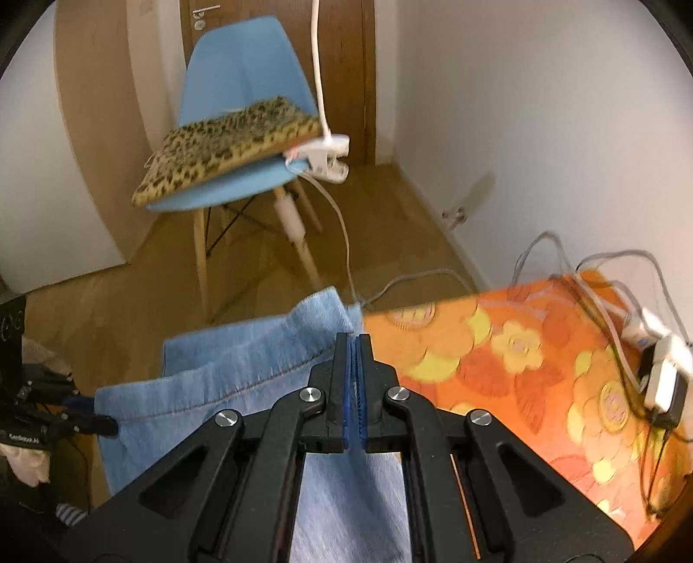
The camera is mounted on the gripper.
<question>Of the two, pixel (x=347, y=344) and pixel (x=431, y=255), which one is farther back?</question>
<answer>pixel (x=431, y=255)</answer>
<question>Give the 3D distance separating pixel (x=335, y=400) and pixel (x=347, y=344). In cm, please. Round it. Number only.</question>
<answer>4</answer>
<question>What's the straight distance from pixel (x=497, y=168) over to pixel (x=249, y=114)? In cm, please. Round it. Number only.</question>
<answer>63</answer>
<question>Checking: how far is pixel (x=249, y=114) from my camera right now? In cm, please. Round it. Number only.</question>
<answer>55</answer>
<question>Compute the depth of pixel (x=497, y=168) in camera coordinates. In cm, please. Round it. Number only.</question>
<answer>56</answer>
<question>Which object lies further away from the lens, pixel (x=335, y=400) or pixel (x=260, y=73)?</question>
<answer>pixel (x=260, y=73)</answer>
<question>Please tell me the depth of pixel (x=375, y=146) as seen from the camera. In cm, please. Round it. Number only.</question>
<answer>132</answer>
